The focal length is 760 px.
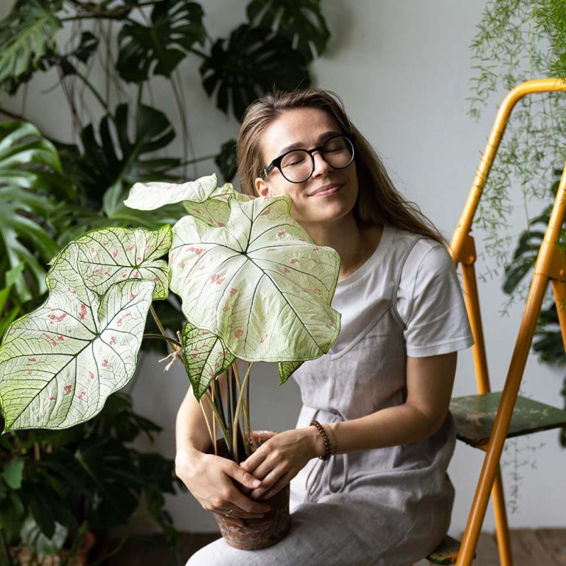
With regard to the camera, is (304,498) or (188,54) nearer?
(304,498)

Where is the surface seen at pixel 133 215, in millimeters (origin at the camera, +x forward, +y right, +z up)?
(1844, -362, 164)

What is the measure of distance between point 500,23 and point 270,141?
1.49 ft

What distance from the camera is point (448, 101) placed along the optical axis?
232 cm

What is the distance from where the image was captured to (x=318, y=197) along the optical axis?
1192 millimetres

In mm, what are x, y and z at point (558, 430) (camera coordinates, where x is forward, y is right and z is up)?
(2412, 874, -469)

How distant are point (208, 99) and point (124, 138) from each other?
1.12 feet

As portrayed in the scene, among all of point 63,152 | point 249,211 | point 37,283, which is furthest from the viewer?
point 63,152

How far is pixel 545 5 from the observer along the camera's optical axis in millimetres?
1175

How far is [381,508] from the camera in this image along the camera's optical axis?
1221mm

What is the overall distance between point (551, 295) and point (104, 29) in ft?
5.24

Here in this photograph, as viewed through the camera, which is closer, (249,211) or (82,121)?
(249,211)

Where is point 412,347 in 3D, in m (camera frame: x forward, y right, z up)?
(1.23, 0.21, -0.10)

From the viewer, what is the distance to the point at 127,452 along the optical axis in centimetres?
208

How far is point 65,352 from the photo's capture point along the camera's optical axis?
2.82 feet

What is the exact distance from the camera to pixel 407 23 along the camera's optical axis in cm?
231

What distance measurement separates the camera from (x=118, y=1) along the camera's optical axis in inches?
93.5

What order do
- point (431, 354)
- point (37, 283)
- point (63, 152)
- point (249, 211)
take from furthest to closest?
point (63, 152)
point (37, 283)
point (431, 354)
point (249, 211)

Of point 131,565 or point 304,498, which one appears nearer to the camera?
point 304,498

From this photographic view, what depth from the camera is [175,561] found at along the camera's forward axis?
221 cm

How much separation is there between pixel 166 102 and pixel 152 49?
236 mm

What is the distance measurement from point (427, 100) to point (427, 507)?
143 centimetres

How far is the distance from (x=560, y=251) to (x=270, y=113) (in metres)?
0.52
